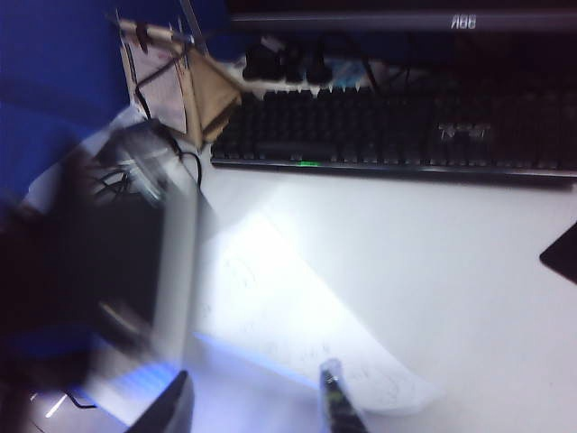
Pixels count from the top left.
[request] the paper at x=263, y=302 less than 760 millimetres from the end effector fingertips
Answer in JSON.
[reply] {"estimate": true}
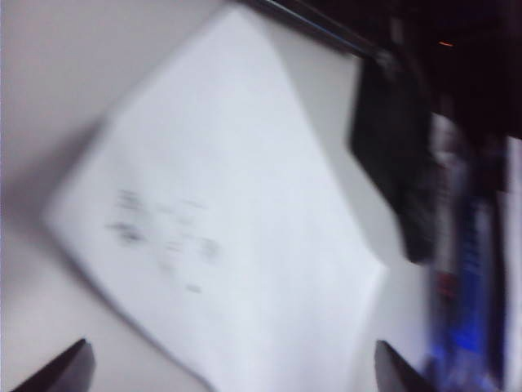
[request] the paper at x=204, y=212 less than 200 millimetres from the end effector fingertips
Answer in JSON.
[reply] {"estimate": true}
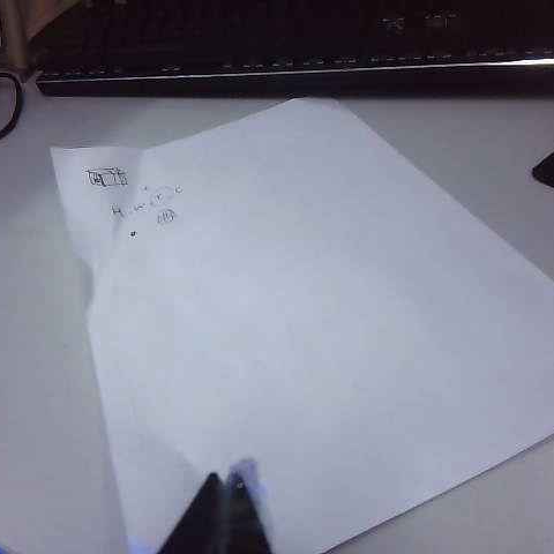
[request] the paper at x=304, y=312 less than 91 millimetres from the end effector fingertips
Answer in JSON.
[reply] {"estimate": false}
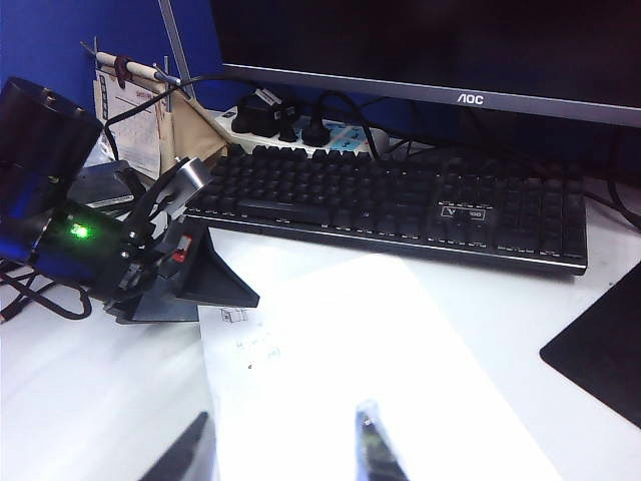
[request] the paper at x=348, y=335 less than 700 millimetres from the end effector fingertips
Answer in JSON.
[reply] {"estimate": true}
